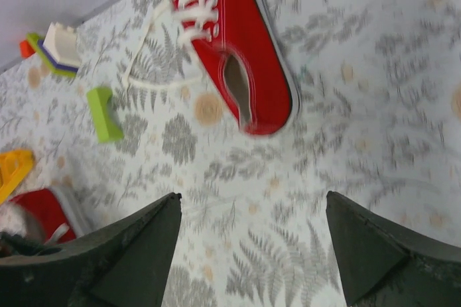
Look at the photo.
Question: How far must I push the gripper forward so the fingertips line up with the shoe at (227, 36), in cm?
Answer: 16.6 centimeters ahead.

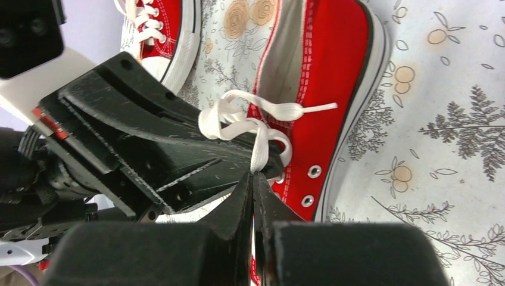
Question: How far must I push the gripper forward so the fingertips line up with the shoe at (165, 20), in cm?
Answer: 22.1 centimeters ahead.

